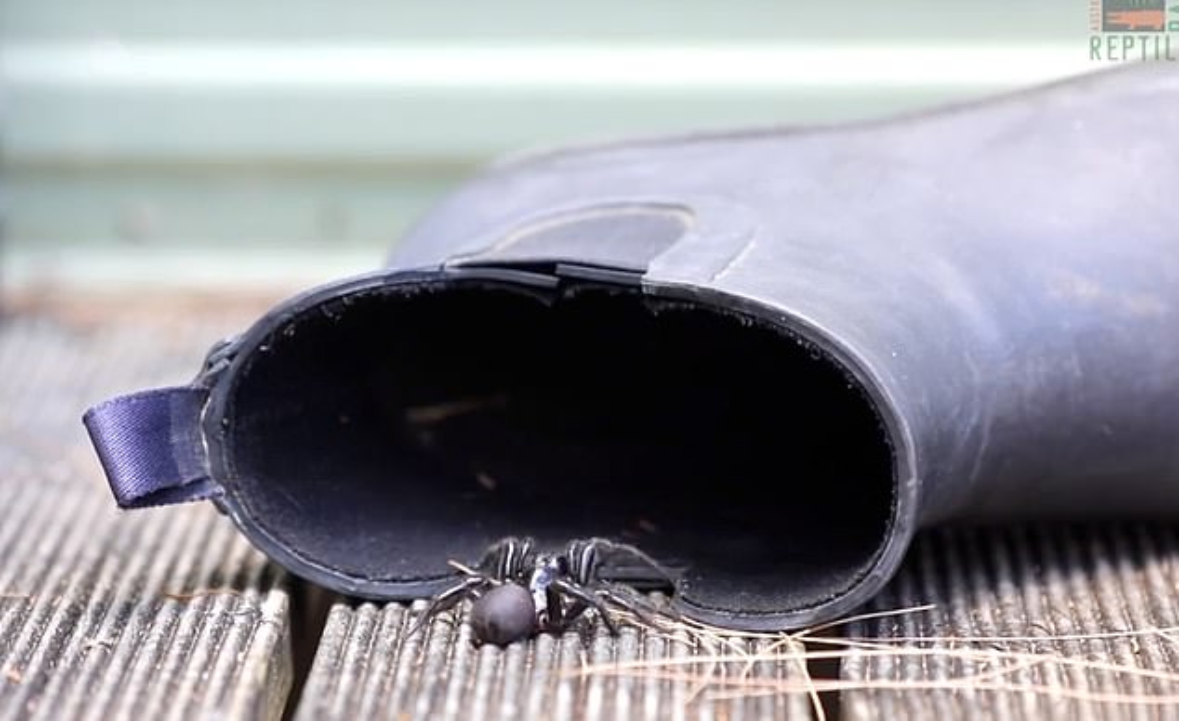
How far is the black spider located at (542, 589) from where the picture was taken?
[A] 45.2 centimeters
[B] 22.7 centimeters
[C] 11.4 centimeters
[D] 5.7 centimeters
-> [A]
